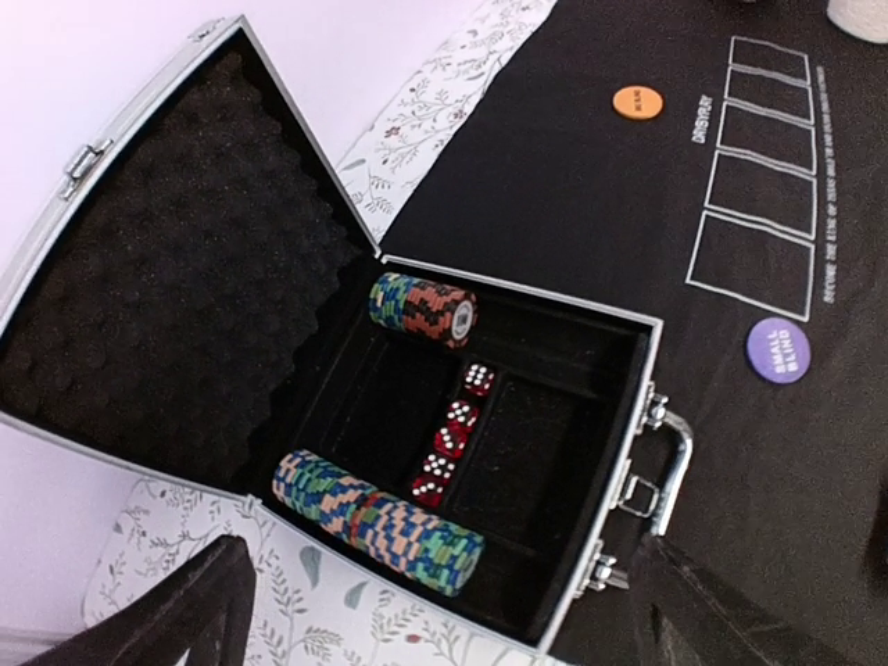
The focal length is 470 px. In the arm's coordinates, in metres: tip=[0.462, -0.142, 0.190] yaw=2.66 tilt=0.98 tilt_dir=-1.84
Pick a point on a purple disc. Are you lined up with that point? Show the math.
Purple disc: at (779, 347)
Where the gripper would land if lowered straight down: (532, 562)
Offset right in the image ~ 0.177 m
Offset up in the image ~ 0.113 m
Image right, in the arm's axes = (cos(yaw), sin(yaw)) = (cos(2.66), sin(2.66)) = (-0.886, 0.463)
Image up, in the arm's axes = (-sin(yaw), cos(yaw)) = (-0.463, -0.886)
Move = offset right * image right + offset up * image up = 0.177 * (-0.886, 0.463) + 0.113 * (-0.463, -0.886) = (-0.209, -0.018) m
Goal = tip + move = (0.462, -0.142) + (-0.209, -0.018) = (0.253, -0.160) m
Length of the move = sqrt((-0.209)**2 + (-0.018)**2) = 0.210 m
Lined up (within 0.02 m)? 0.210 >= 0.02, so no
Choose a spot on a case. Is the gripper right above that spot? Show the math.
Case: at (192, 340)
Where the gripper would land if lowered straight down: (532, 562)
Offset right in the image ~ -0.154 m
Offset up in the image ~ 0.102 m
Image right, in the arm's axes = (cos(yaw), sin(yaw)) = (cos(2.66), sin(2.66)) = (-0.886, 0.463)
Image up, in the arm's axes = (-sin(yaw), cos(yaw)) = (-0.463, -0.886)
Move = offset right * image right + offset up * image up = -0.154 * (-0.886, 0.463) + 0.102 * (-0.463, -0.886) = (0.089, -0.162) m
Goal = tip + move = (0.462, -0.142) + (0.089, -0.162) = (0.551, -0.304) m
Length of the move = sqrt(0.089**2 + (-0.162)**2) = 0.185 m
Lined up (within 0.02 m)? 0.185 >= 0.02, so no
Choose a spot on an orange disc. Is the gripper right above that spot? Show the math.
Orange disc: at (636, 103)
Where the gripper would land if lowered straight down: (532, 562)
Offset right in the image ~ 0.140 m
Offset up in the image ~ 0.382 m
Image right, in the arm's axes = (cos(yaw), sin(yaw)) = (cos(2.66), sin(2.66)) = (-0.886, 0.463)
Image up, in the arm's axes = (-sin(yaw), cos(yaw)) = (-0.463, -0.886)
Move = offset right * image right + offset up * image up = 0.140 * (-0.886, 0.463) + 0.382 * (-0.463, -0.886) = (-0.301, -0.274) m
Goal = tip + move = (0.462, -0.142) + (-0.301, -0.274) = (0.161, -0.416) m
Length of the move = sqrt((-0.301)**2 + (-0.274)**2) = 0.407 m
Lined up (within 0.02 m)? 0.407 >= 0.02, so no
